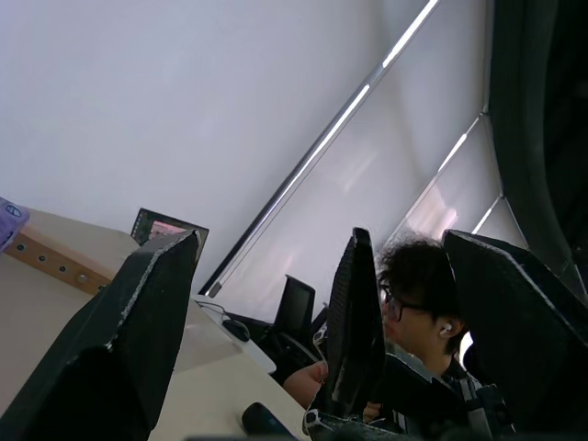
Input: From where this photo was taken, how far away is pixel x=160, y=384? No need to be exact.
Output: 7 centimetres.
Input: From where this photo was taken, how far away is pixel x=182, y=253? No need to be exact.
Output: 9 centimetres.
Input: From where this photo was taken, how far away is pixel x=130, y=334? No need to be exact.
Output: 6 centimetres.
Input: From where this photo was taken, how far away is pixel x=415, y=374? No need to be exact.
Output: 17 centimetres.
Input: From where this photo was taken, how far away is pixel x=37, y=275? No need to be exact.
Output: 46 centimetres.
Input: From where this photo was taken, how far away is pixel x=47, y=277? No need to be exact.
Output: 47 centimetres.
